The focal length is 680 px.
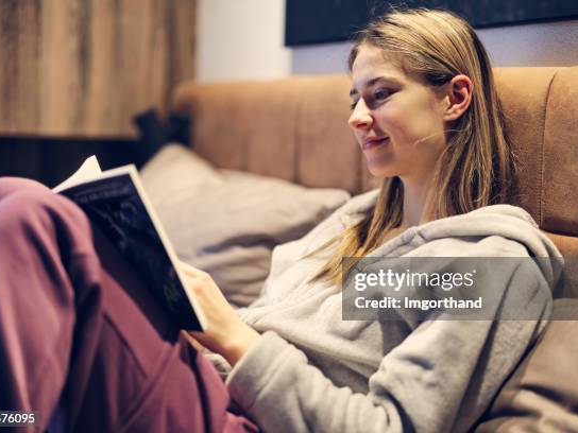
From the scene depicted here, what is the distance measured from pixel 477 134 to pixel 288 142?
0.75 m

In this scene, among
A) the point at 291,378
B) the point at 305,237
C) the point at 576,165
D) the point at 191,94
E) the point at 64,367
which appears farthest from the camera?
the point at 191,94

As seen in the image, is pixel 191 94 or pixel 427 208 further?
pixel 191 94

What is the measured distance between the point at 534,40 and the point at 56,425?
3.62 feet

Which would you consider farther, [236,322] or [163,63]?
[163,63]

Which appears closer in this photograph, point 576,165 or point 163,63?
point 576,165

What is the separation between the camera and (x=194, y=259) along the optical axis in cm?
159

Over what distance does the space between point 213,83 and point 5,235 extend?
1536 mm

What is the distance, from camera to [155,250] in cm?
82

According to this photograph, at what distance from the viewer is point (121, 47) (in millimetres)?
2294

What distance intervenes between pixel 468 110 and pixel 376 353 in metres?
0.44

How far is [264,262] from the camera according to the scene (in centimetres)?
157

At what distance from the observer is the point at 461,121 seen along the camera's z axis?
1139mm

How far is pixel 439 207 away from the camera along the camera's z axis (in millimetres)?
1120

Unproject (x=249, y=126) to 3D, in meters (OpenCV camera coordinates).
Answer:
(-0.12, -0.26, 1.96)

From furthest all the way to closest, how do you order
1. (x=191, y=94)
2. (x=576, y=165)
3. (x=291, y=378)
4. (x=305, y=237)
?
1. (x=191, y=94)
2. (x=305, y=237)
3. (x=576, y=165)
4. (x=291, y=378)

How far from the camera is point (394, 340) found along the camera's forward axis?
984 millimetres

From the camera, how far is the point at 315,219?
1.54 metres

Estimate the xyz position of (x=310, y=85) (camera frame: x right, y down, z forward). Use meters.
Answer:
(0.06, -0.34, 1.75)

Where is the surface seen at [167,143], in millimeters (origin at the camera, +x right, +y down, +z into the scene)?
(-397, -238, 2202)

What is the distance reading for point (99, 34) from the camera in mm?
2224

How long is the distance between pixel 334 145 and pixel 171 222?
1.49 ft

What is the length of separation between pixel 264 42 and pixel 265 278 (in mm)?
943
